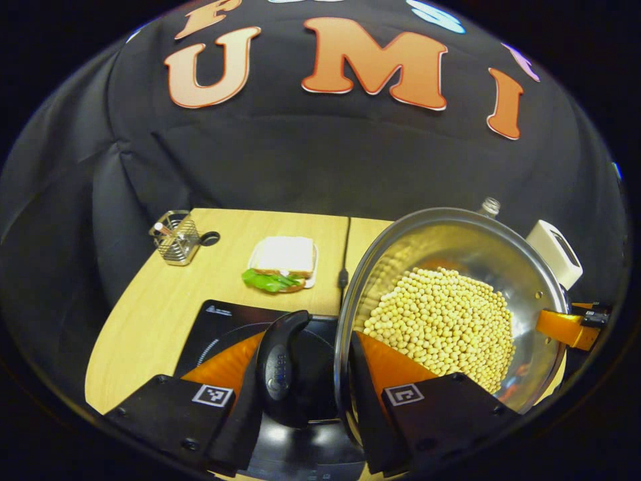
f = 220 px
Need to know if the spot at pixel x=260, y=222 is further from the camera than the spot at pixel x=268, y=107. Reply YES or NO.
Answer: YES.
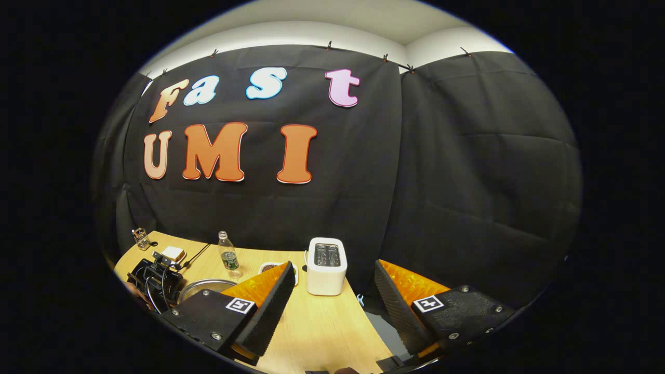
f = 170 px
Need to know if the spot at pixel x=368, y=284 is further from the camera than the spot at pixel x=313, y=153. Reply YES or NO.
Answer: YES.
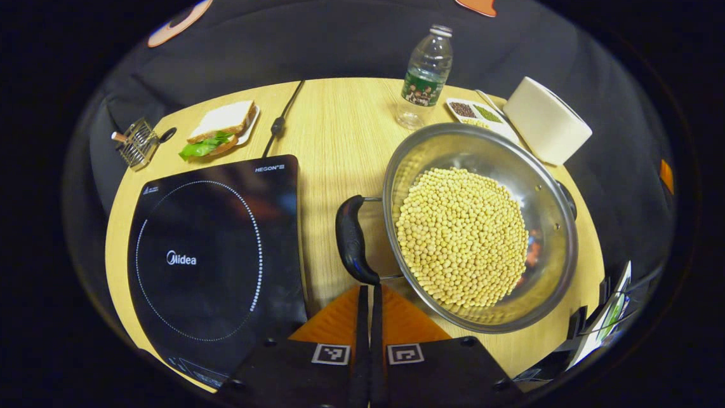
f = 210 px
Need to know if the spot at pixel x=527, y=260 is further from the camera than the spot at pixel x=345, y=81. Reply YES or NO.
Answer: NO.
